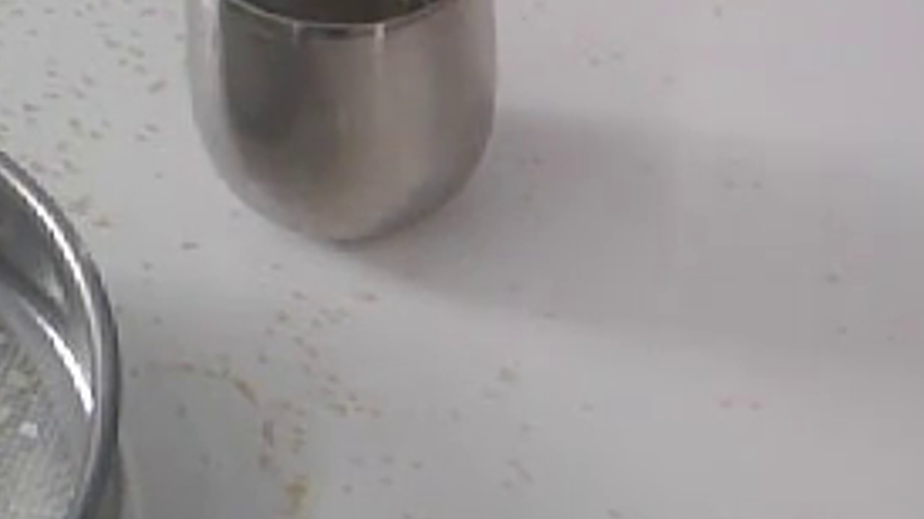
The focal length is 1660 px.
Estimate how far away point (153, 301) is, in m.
0.40
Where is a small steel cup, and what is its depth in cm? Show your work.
Pixel: (342, 32)
Edge pixels: (190, 43), (494, 43)
Size in pixels = 494 − 190 = 304 px
Physical size ≈ 6.8 cm
Distance = focal length × physical size / size in pixels = 1660 × 6.8 / 304 = 37.1 cm
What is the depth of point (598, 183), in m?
0.43
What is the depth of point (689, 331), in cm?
40.2
